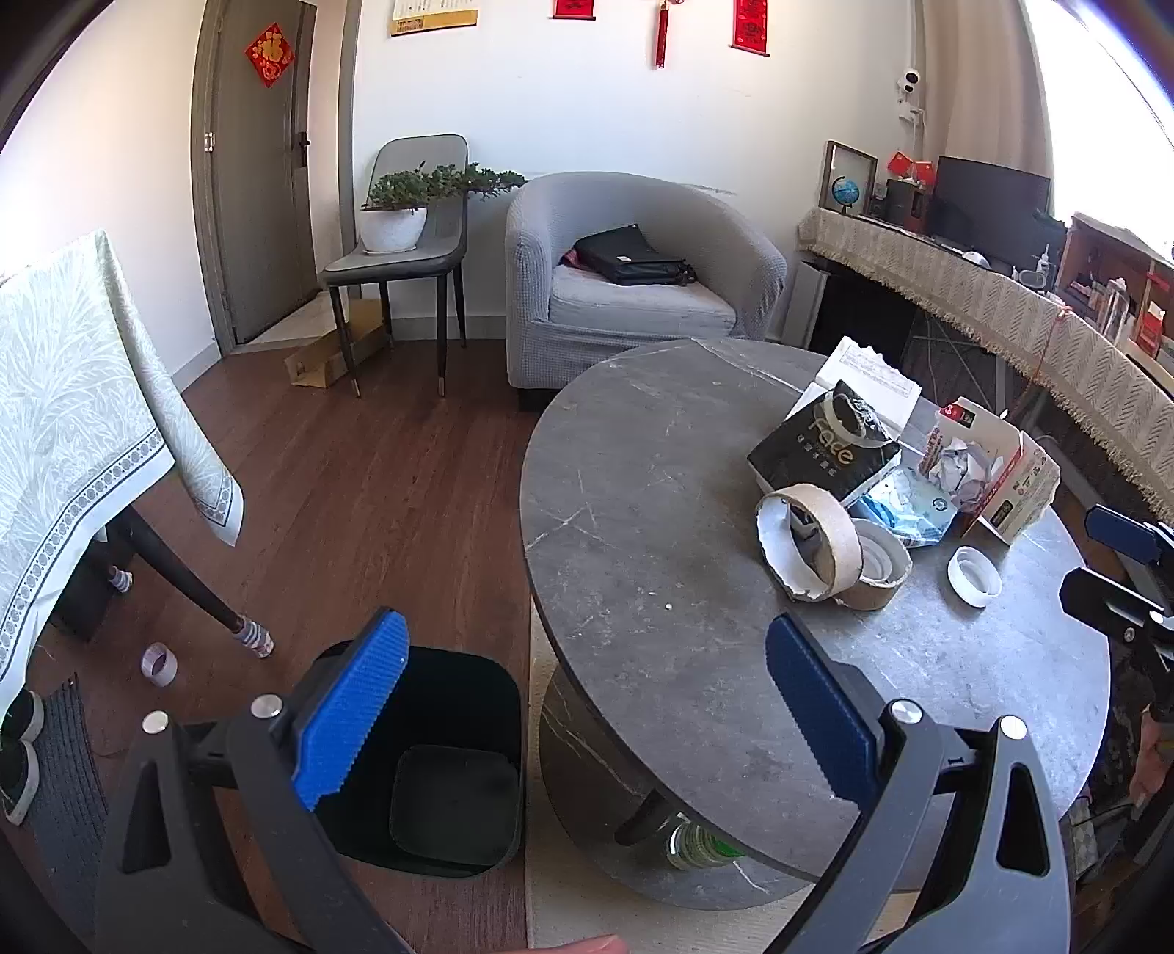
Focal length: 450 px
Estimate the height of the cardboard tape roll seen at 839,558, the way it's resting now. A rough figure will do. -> 42 millimeters
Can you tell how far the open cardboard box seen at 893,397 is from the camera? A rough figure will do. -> 262 millimeters
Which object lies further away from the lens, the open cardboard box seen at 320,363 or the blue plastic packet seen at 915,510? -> the open cardboard box
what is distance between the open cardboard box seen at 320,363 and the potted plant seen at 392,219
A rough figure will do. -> 681 millimeters
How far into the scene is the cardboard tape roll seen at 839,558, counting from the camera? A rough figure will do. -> 161 millimeters
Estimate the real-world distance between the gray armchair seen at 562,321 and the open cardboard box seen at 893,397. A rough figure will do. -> 891 millimeters
